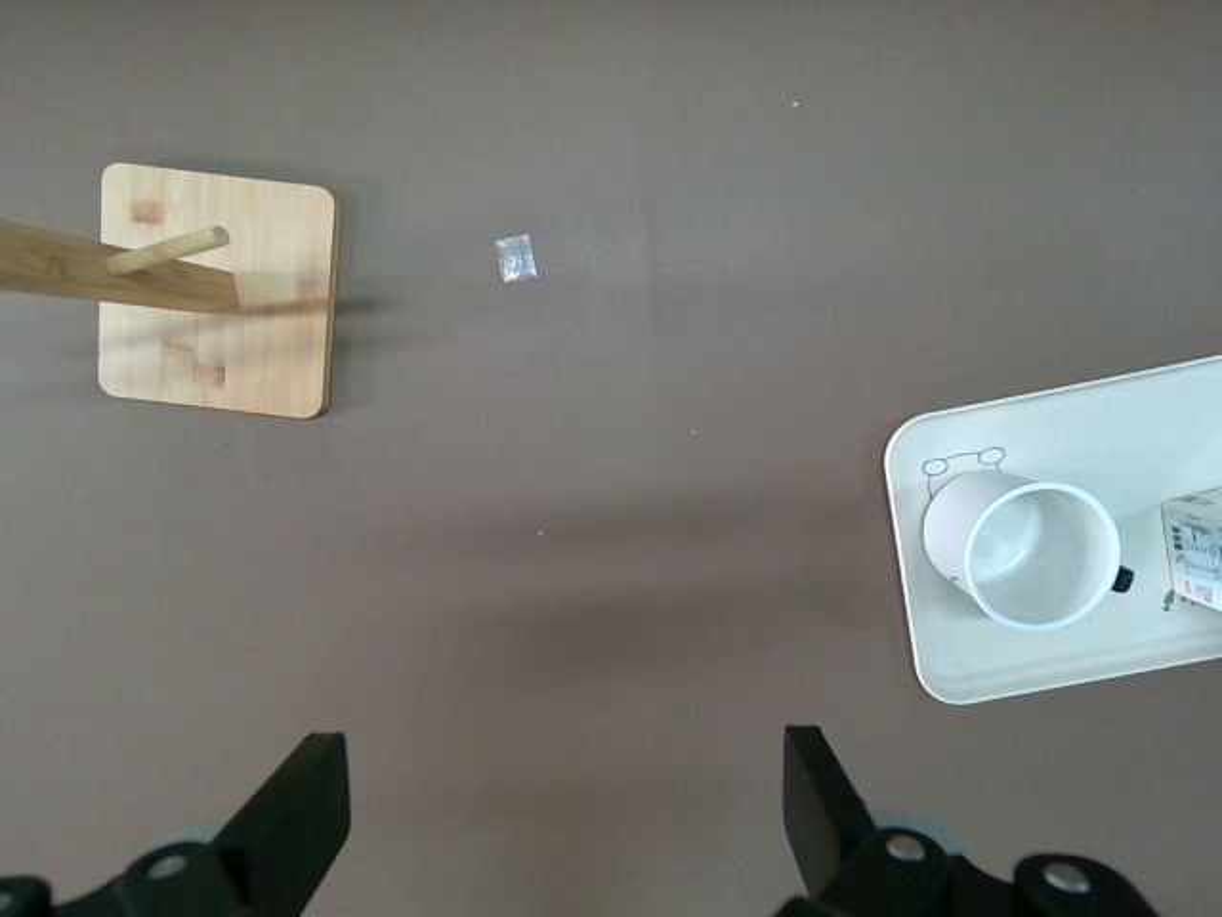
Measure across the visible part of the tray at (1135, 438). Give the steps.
Real size ≈ 22.1 cm
Edge pixels: (1046, 391), (1098, 679)
Size in pixels = √((1098 - 1046)² + (679 - 391)²) = 293 px
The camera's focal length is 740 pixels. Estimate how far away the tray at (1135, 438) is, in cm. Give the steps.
Distance = focal length · real size / size in pixels = 740 · 22.1 / 293 = 55.8 cm
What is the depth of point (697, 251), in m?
0.514
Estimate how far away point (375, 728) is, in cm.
56.6
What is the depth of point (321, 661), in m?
0.560
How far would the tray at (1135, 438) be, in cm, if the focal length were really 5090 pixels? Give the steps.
Distance = focal length · real size / size in pixels = 5090 · 22.1 / 293 = 383.9 cm
